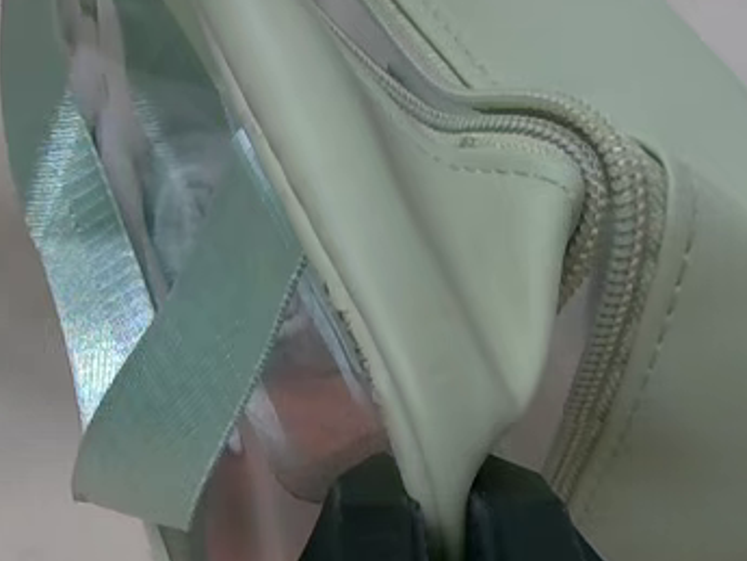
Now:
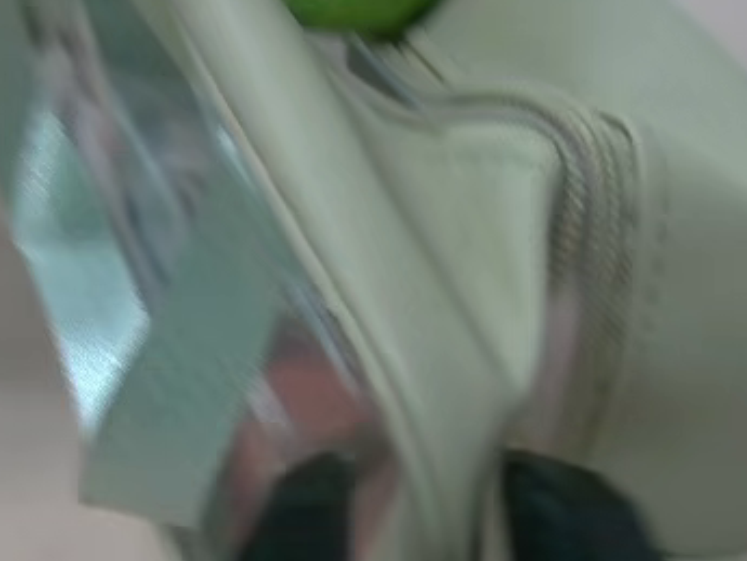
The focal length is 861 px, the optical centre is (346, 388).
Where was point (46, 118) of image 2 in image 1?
[72, 117]
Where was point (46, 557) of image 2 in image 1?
[31, 555]
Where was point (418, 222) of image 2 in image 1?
moved
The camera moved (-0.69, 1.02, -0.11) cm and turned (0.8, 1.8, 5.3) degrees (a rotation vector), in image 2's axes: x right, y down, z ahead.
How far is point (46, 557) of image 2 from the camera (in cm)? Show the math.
Match in image 1: (31, 555)
Lens distortion: small
Corrected for the turn = (31, 555) rotated by (-0.8, -1.8, -5.3) degrees = (17, 600)
Shift in y = 600 − 557 = 43 px
Pixels from centre = 600 − 388 = 212 px
Depth = (focal length × move down − pixels from centre × move ahead) ÷ shift = (861 × 1.02 − 212 × (-0.11)) ÷ 43 = (878.22 − (-23.32)) ÷ 43 = 901.54 ÷ 43 = 21.0 cm
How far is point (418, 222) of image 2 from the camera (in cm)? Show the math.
Match in image 1: it moved, so can't triangulate
Depth by eye ≈ 10.2 cm
